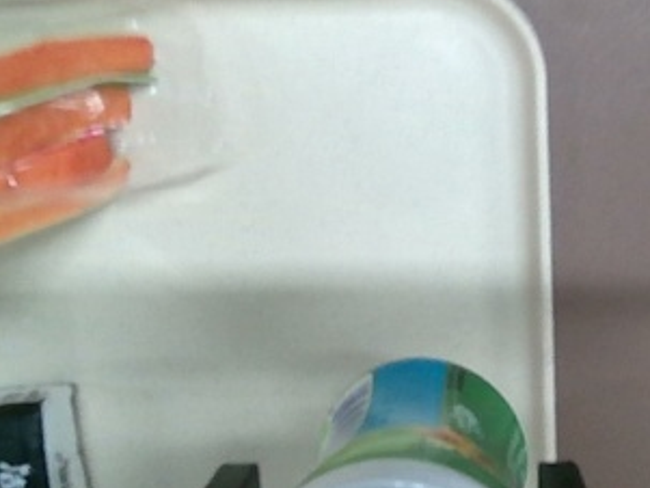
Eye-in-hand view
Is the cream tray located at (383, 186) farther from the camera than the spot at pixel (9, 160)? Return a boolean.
true

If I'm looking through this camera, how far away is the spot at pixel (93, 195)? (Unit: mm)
256 mm

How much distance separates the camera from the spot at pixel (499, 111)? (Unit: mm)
257 mm

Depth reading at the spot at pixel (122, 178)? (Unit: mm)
268 mm

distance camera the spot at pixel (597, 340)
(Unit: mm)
265 mm

